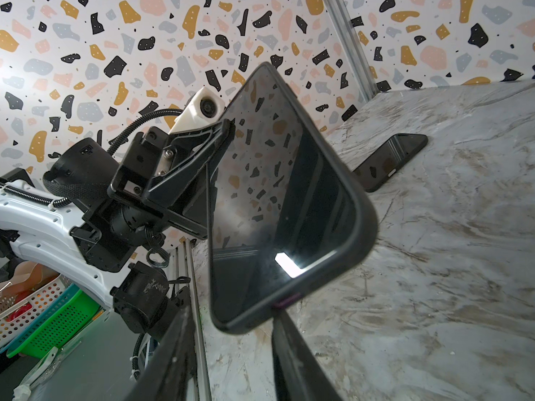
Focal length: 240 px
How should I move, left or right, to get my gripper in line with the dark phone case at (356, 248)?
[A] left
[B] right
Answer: [B] right
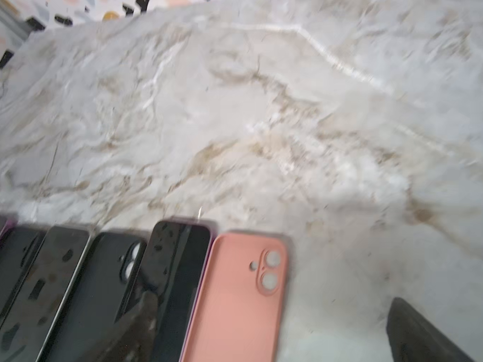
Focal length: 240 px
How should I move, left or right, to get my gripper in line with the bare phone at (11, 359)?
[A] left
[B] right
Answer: [A] left
